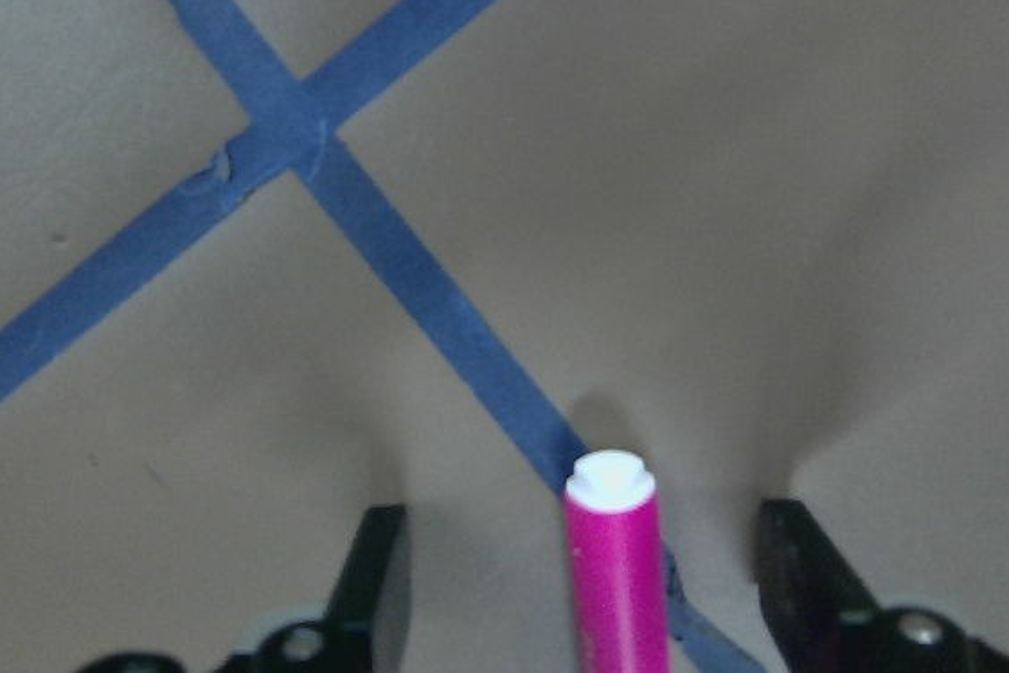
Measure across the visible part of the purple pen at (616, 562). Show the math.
True size ≈ 1.5 cm
Opposite edges: (573, 567), (660, 558)
Size in the image = √((660 − 573)² + (567 − 558)²) = 87 px
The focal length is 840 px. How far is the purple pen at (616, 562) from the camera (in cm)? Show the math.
Depth = focal length × true size ÷ size in the image = 840 × 1.5 ÷ 87 = 14.5 cm
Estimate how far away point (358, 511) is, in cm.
15.1
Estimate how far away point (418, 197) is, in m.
0.14
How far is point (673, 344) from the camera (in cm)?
14.6
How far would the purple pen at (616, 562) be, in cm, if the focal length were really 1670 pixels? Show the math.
Depth = focal length × true size ÷ size in the image = 1670 × 1.5 ÷ 87 = 28.8 cm
